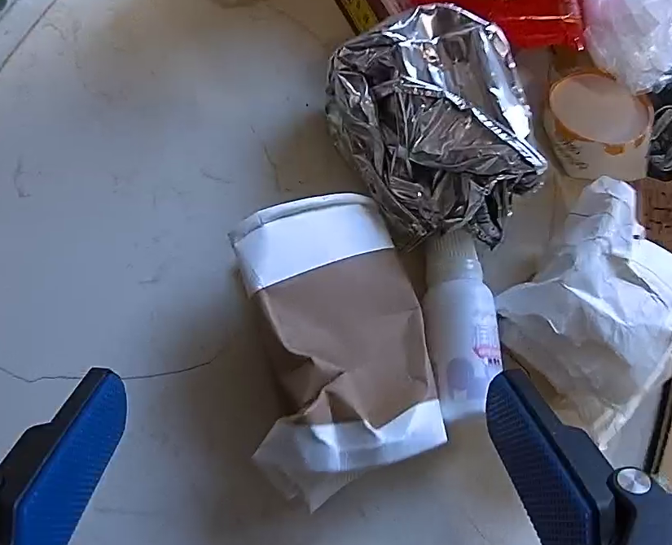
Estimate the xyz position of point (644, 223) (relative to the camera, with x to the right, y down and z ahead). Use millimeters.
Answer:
(140, -20, 196)

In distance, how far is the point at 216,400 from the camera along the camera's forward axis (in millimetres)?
151

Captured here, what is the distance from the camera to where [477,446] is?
0.169 meters

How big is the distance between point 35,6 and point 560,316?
23.2 centimetres

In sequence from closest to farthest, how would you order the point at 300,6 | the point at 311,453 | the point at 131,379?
1. the point at 311,453
2. the point at 131,379
3. the point at 300,6

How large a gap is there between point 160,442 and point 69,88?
0.130 m

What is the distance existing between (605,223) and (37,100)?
20.9 cm

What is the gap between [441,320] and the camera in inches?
6.10

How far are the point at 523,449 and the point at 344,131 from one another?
0.118 m

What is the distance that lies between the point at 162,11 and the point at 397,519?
0.212 m

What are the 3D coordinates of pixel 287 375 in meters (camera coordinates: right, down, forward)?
(-0.012, 0.027, 0.130)

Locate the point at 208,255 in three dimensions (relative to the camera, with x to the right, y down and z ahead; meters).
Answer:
(-0.041, -0.005, 0.160)

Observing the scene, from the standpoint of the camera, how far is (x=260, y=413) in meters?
0.153

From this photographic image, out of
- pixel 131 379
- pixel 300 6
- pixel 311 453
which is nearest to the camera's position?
pixel 311 453

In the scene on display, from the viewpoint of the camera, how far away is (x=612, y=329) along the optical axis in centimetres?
14.2

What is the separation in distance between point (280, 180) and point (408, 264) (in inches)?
2.11

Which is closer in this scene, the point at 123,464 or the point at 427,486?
the point at 123,464

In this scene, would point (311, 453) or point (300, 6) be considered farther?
point (300, 6)

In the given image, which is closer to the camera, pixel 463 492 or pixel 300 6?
pixel 463 492

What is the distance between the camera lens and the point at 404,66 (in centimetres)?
14.9

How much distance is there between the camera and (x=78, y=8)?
166 millimetres

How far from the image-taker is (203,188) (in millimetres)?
164

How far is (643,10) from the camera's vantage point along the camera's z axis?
0.143 meters
